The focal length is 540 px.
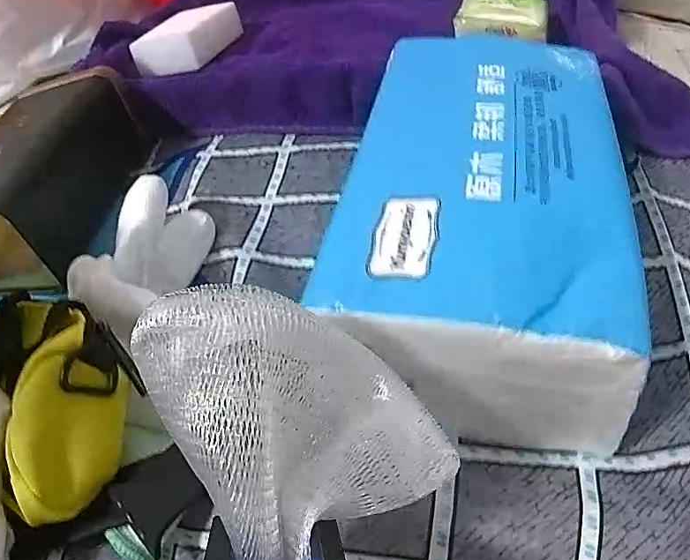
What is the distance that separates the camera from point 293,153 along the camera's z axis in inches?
10.78

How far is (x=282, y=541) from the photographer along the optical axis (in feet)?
0.36

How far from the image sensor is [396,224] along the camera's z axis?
0.467ft

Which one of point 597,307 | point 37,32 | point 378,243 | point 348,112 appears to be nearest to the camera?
point 597,307

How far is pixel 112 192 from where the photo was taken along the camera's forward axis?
27.5 cm

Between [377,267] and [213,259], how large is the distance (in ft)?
0.37

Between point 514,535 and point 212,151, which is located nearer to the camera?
point 514,535

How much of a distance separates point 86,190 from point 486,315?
0.716 ft

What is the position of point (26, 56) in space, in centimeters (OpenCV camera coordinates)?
(-28.3, -23.0, 42.0)

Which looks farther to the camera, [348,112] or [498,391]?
[348,112]

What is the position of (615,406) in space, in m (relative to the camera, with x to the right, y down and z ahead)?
(0.070, 0.029, 0.124)

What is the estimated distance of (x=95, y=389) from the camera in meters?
0.15

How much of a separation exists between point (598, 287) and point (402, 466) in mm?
63

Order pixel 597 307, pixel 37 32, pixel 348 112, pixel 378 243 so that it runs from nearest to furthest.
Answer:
pixel 597 307
pixel 378 243
pixel 348 112
pixel 37 32

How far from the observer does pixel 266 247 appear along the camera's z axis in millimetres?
230

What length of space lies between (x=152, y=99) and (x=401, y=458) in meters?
0.25

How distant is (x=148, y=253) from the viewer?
0.21 meters

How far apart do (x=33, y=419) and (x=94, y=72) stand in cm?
21.3

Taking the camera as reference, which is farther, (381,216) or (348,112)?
(348,112)

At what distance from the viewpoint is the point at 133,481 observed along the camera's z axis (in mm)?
154

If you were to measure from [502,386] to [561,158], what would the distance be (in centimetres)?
6.9

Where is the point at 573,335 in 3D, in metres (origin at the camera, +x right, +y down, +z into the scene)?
(0.051, 0.010, 0.114)

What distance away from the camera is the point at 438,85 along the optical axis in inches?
7.35
